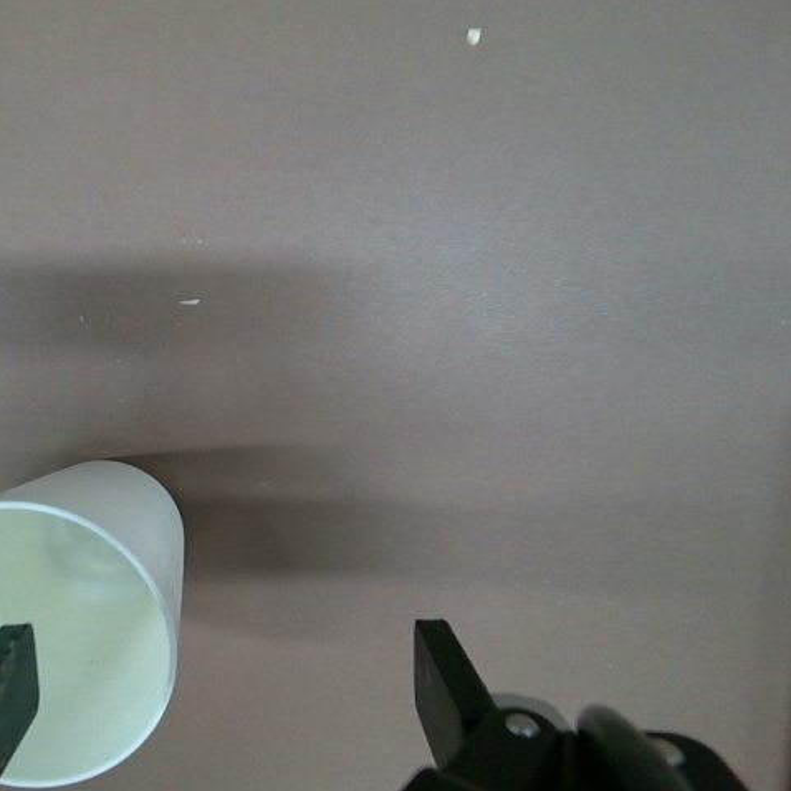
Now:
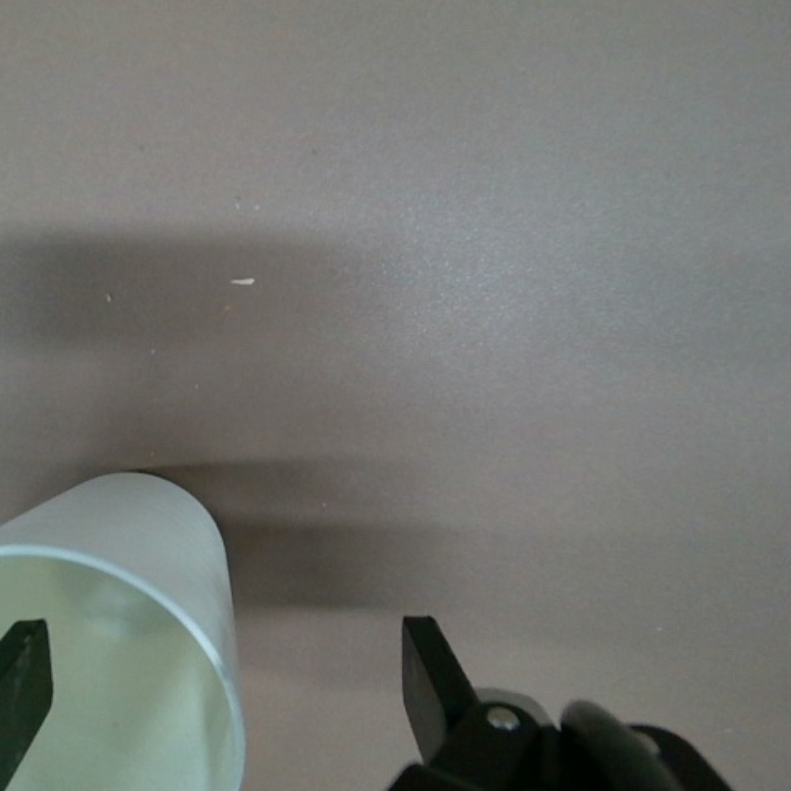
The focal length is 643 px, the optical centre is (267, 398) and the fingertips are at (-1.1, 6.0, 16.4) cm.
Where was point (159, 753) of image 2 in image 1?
[125, 679]
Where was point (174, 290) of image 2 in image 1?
[134, 310]
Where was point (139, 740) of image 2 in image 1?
[110, 668]
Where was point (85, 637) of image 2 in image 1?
[66, 592]
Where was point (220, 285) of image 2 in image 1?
[172, 305]
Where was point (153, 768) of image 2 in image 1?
[120, 685]
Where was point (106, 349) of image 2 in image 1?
[81, 360]
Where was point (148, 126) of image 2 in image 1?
[110, 179]
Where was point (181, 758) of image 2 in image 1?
[141, 681]
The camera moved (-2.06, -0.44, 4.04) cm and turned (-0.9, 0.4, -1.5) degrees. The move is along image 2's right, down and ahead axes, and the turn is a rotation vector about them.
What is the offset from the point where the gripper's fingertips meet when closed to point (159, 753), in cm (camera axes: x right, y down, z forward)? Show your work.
Same point in image 1: (125, 679)
Lens distortion: small
With the camera's turn undone = (125, 679) rotated by (0.9, -0.4, 1.5) degrees = (114, 664)
Parallax in y = 664 - 753 = -89 px
Pixels from centre = 664 - 398 = 266 px
Depth = (focal length * move down - pixels from centre * move ahead) / parallax = (643 * (-0.44) - 266 * 4.04) / (-89) = (-282.92 - 1074.64) / (-89) = -1357.56 / (-89) = 15.3 cm
Right of the camera = (x - centre x) * depth / focal length = (159 - 267) * 15.3 / 643 = -2.6 cm
Down from the camera = (y - centre y) * depth / focal length = (753 - 398) * 15.3 / 643 = 8.4 cm
Offset = (right, down, depth) - fingertips = (-2.6, 8.4, 15.3) - (-1.1, 6.0, 16.4) = (-1.5, 2.4, -1.1) cm
Between the fingers? no
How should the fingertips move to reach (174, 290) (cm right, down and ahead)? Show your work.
Same point in image 1: (134, 310)
Lens distortion: small
With the camera's turn undone = (134, 310) rotated by (0.9, -0.4, 1.5) degrees = (131, 296)
Parallax in x = 131 - 174 = -43 px
Pixels from centre = 131 - 267 = -136 px
Depth = (focal length * move right - pixels from centre * move ahead) / parallax = (643 * (-2.06) - (-136) * 4.04) / (-43) = (-1324.58 - (-549.44)) / (-43) = -775.14 / (-43) = 18.0 cm
Right of the camera = (x - centre x) * depth / focal length = (174 - 267) * 18.0 / 643 = -2.6 cm
Down from the camera = (y - centre y) * depth / focal length = (290 - 398) * 18.0 / 643 = -3.0 cm
Offset = (right, down, depth) - fingertips = (-2.6, -3.0, 18.0) - (-1.1, 6.0, 16.4) = (-1.5, -9.0, 1.6) cm
Between the fingers? no
